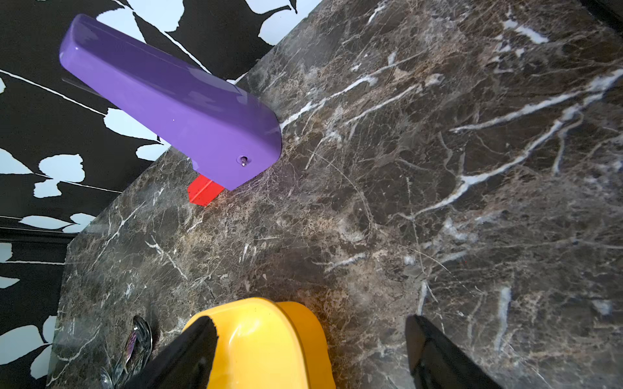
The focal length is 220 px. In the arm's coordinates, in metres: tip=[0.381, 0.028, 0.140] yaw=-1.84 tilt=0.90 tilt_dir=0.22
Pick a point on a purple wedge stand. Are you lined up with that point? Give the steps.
Purple wedge stand: at (200, 112)
Going straight down, the gripper lands at: (381, 298)
Gap right in the image: about -0.138 m
Gap up in the image: about 0.165 m
Image right, in the arm's axes = (cos(yaw), sin(yaw)) = (cos(-1.84), sin(-1.84)) = (-0.266, -0.964)
Image up, in the arm's axes = (-sin(yaw), cos(yaw)) = (0.964, -0.266)
Move = gap right * image right + gap up * image up = -0.138 * (-0.266, -0.964) + 0.165 * (0.964, -0.266) = (0.196, 0.089) m
New position = tip + move = (0.381, 0.028) + (0.196, 0.089) = (0.577, 0.117) m
Distance to move = sqrt(0.196^2 + 0.089^2) = 0.215 m
Lined up (within 0.02 m)? 0.215 >= 0.02, so no
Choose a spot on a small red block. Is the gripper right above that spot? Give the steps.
Small red block: at (204, 189)
Going straight down, the gripper lands at: (381, 298)
Gap right in the image: about -0.244 m
Gap up in the image: about 0.133 m
Image right, in the arm's axes = (cos(yaw), sin(yaw)) = (cos(-1.84), sin(-1.84)) = (-0.266, -0.964)
Image up, in the arm's axes = (-sin(yaw), cos(yaw)) = (0.964, -0.266)
Move = gap right * image right + gap up * image up = -0.244 * (-0.266, -0.964) + 0.133 * (0.964, -0.266) = (0.193, 0.200) m
New position = tip + move = (0.381, 0.028) + (0.193, 0.200) = (0.574, 0.228) m
Distance to move = sqrt(0.193^2 + 0.200^2) = 0.278 m
Lined up (within 0.02 m)? 0.278 >= 0.02, so no
